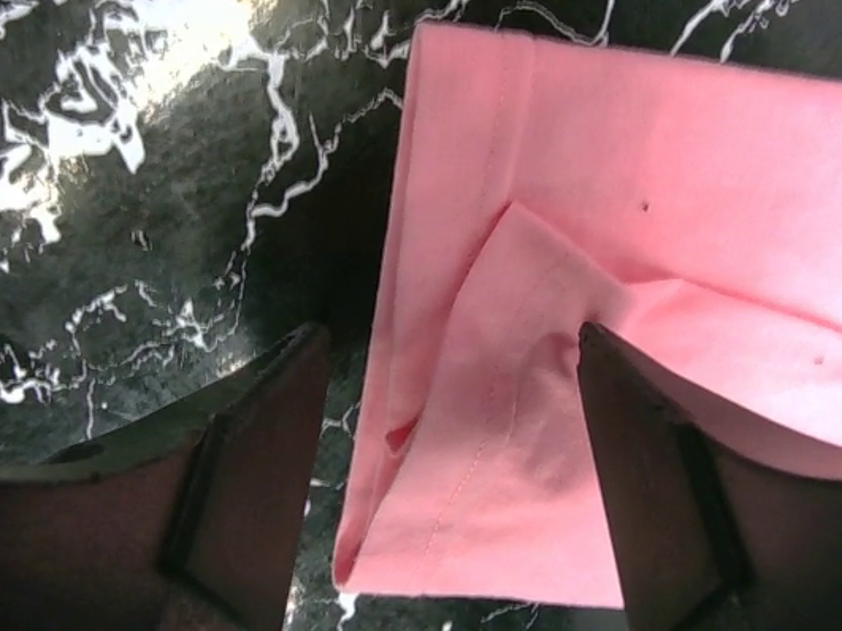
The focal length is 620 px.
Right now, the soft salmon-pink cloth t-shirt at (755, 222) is eight centimetres from the gripper tips.
